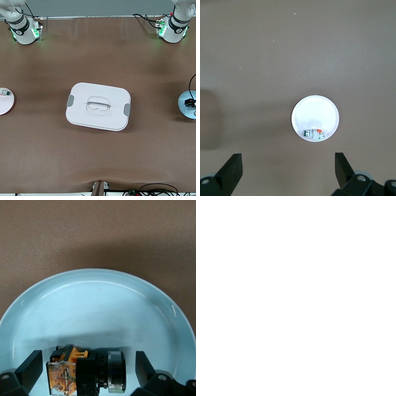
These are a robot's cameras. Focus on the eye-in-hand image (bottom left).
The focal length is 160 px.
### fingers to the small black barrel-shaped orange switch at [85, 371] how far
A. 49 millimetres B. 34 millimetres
B. 34 millimetres

